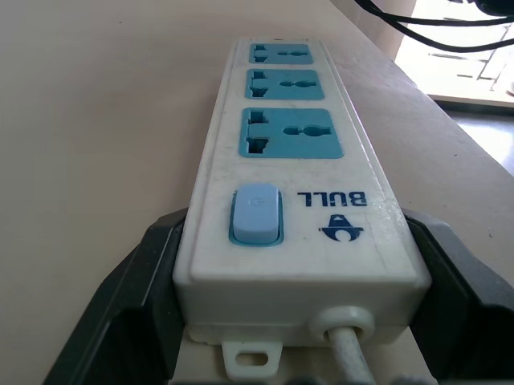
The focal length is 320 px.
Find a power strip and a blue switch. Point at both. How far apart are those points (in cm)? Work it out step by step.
Power strip: pixel (299, 250), depth ≈ 7.2 cm
Blue switch: pixel (255, 214), depth ≈ 7.7 cm
Gap across the image ≈ 1.2 cm
Depth gap = 7.7 - 7.2 = 0.5 cm
Total distance = √(gap across the image² + depth gap²) = √(1.2² + 0.5²) = 1.3 cm
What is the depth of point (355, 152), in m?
0.10
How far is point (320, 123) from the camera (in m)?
0.12
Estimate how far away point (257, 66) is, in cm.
16.3
